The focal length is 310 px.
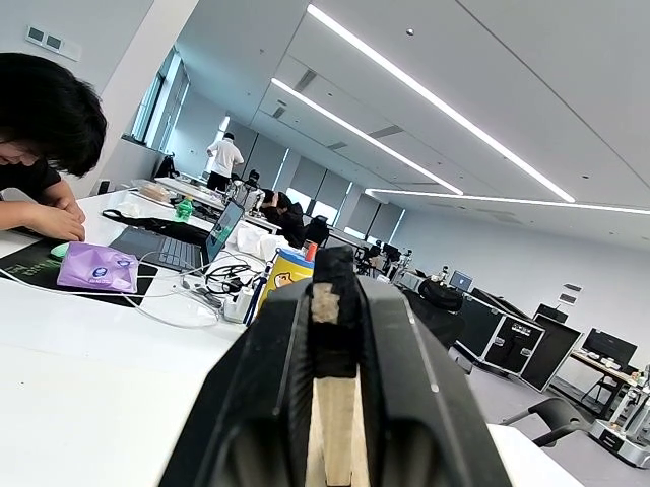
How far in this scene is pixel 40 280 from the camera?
54.2cm

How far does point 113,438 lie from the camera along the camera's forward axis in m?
0.316

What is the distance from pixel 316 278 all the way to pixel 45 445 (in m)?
0.361

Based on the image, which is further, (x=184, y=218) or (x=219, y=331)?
(x=184, y=218)

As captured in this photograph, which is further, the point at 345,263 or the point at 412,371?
the point at 345,263

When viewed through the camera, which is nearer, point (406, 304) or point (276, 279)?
point (406, 304)

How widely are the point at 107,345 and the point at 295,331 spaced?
0.514 m

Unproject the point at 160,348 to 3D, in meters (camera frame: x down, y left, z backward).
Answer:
(0.135, 0.277, -0.501)

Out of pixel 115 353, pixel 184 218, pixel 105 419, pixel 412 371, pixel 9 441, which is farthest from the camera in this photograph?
pixel 184 218

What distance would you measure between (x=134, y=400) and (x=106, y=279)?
1.049 ft

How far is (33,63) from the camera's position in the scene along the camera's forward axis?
57.5 cm

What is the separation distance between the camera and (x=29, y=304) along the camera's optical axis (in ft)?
1.530

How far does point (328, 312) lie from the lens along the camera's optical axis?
82 millimetres

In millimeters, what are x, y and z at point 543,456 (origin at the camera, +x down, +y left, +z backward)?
(431, -480, -694)

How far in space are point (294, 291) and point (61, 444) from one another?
35.6 cm

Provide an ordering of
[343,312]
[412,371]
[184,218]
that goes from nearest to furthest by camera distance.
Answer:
1. [412,371]
2. [343,312]
3. [184,218]

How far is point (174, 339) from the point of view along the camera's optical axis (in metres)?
0.544

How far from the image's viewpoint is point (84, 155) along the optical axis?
0.662m

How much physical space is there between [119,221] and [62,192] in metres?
0.248

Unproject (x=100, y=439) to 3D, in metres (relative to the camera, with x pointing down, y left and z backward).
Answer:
(0.176, 0.234, -0.309)

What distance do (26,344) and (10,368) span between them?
0.183 feet

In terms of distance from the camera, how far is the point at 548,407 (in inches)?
48.27

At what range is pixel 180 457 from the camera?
0.154 ft
